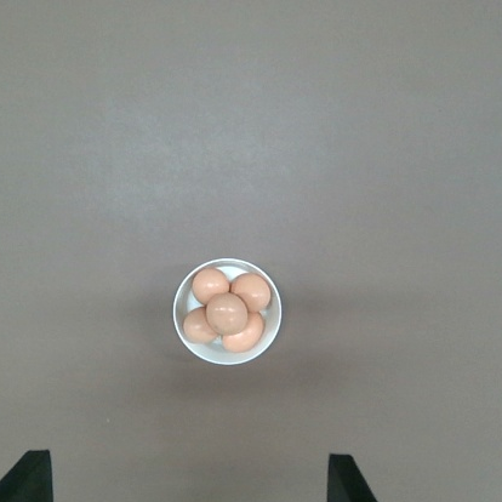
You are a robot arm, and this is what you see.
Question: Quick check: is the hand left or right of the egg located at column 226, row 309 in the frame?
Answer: left

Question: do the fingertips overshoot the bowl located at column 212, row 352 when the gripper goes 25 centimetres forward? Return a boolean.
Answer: false

